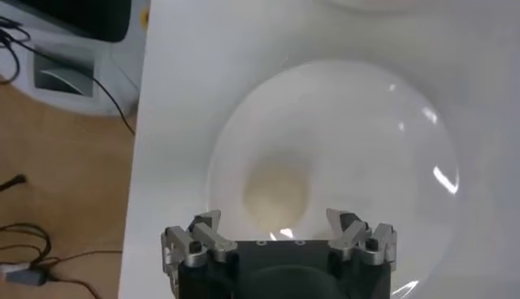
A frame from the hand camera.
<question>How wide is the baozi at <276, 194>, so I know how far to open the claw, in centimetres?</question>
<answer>7.9 centimetres.</answer>
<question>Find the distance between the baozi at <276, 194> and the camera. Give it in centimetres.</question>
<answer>32.7 centimetres.</answer>
